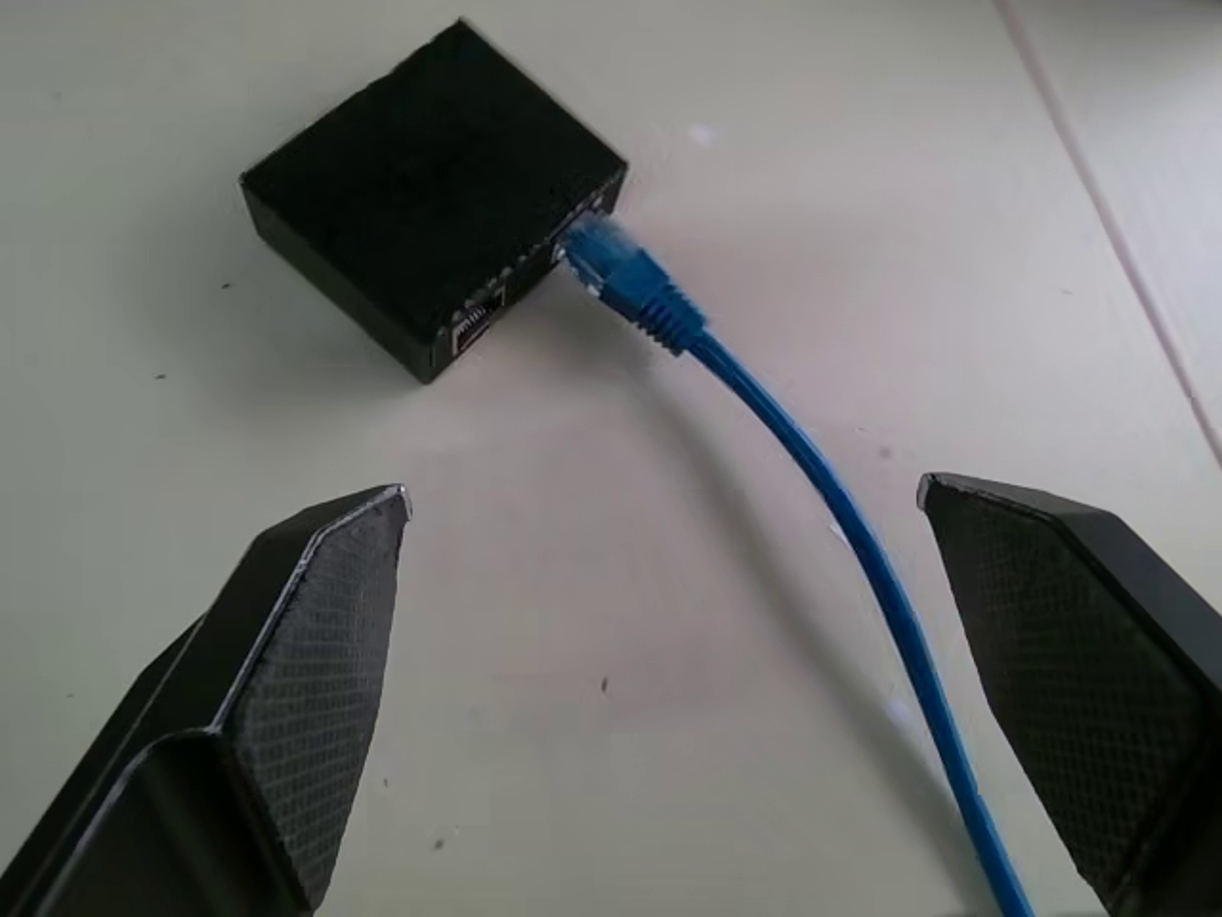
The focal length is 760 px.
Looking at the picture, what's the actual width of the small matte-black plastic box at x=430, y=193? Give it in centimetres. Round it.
6 centimetres
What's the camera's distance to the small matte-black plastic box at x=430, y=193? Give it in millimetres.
139 millimetres
